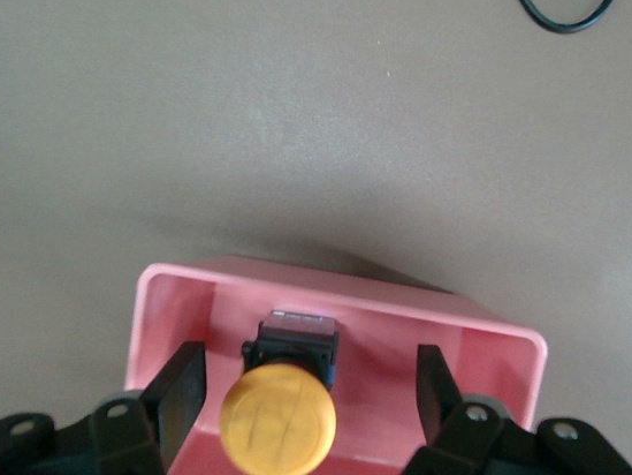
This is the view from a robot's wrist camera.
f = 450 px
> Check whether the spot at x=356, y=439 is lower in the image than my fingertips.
yes
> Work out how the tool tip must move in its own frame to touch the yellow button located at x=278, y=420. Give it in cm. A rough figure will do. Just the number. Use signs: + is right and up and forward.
(-1, -1, -2)
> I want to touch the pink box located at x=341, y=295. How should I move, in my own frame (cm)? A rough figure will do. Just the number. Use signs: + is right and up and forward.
(+1, +3, +0)
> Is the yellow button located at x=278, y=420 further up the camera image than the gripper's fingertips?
no
